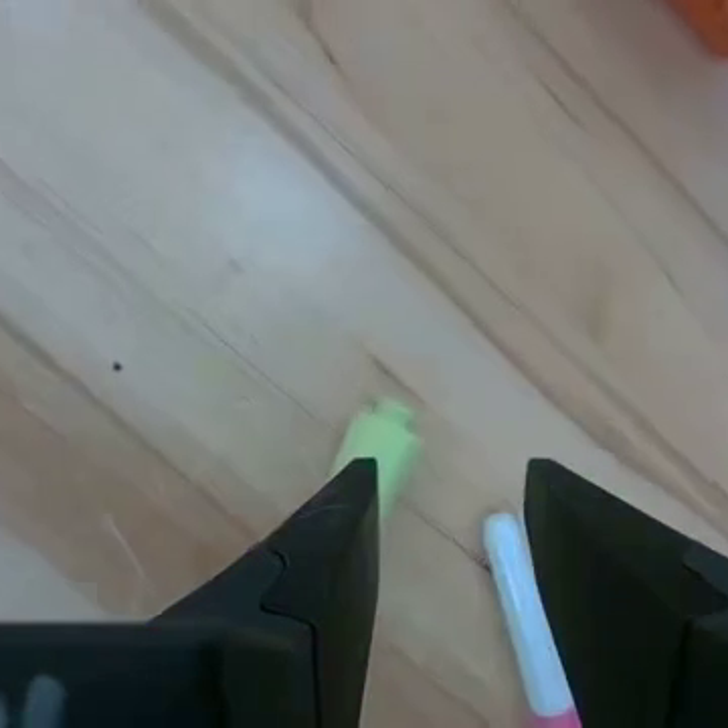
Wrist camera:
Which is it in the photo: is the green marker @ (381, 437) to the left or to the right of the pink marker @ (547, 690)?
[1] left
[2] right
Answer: [1] left
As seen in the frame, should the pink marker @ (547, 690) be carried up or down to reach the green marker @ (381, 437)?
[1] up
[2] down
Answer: [1] up
